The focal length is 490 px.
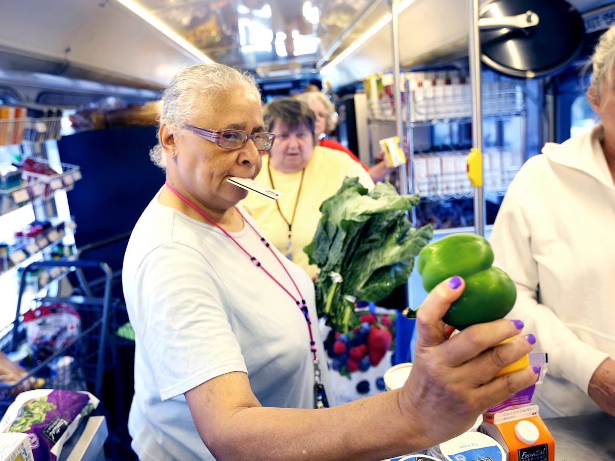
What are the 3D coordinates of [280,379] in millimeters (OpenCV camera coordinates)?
(-73, 412, 1366)

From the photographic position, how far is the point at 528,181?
1672mm

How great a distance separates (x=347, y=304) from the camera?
6.03 ft

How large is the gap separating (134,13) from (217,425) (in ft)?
8.59

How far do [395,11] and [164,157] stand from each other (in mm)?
1465

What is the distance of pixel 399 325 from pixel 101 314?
6.84 ft

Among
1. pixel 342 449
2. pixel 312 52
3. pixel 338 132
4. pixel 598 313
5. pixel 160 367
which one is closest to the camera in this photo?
pixel 342 449

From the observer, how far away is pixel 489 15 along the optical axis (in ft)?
6.81

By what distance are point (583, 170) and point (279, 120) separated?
1.63m

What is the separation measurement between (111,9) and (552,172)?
2380mm

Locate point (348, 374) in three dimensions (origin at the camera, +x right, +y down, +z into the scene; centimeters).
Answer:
(21, 72, 247)

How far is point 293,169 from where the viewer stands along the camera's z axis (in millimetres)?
2860

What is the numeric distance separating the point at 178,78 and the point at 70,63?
205 cm

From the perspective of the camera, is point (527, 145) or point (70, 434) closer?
point (70, 434)

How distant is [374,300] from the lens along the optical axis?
1844 millimetres

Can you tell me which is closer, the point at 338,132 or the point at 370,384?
the point at 370,384

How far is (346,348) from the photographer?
2.49m

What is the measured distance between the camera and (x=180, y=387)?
0.98 meters

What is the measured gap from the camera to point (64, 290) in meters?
3.76

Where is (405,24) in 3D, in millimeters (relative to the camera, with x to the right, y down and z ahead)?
(735, -1544, 3684)

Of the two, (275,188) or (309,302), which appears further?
(275,188)

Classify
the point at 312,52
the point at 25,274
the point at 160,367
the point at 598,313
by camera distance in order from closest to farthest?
1. the point at 160,367
2. the point at 598,313
3. the point at 25,274
4. the point at 312,52

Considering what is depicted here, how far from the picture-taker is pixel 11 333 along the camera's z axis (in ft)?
9.98
